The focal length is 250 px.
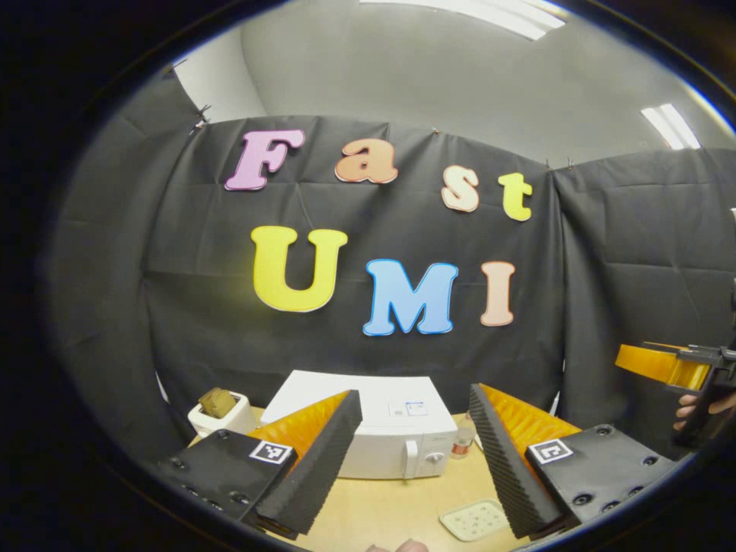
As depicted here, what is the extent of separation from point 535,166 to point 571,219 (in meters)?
0.459

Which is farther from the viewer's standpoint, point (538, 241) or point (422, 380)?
point (538, 241)

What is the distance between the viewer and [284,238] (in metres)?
0.860

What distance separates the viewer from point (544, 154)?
1436 millimetres

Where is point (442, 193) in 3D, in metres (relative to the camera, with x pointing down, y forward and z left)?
(-0.413, 0.974, -0.313)

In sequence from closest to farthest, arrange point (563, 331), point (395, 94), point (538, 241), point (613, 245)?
point (613, 245), point (563, 331), point (538, 241), point (395, 94)

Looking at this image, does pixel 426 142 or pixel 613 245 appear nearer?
pixel 613 245

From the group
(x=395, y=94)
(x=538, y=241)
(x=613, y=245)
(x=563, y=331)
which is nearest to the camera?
(x=613, y=245)

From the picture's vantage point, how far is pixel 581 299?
787 mm

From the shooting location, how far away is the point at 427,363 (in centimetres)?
91.7

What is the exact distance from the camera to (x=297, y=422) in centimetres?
10.9

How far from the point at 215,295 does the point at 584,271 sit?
1.598 m

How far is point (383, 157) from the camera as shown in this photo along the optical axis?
959mm

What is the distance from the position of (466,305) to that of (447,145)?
900 mm

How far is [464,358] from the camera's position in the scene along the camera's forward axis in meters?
0.930

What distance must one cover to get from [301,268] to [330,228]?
0.202 meters

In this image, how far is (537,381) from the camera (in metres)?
0.883

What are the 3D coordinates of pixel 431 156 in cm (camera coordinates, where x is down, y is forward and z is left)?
(-64.1, 99.4, -27.0)

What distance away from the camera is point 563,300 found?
2.952 ft

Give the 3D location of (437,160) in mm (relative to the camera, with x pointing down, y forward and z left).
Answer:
(-621, 995, -300)

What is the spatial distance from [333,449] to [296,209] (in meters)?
0.922

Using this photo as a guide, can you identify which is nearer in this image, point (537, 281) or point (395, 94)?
point (537, 281)

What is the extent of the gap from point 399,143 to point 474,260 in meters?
0.711
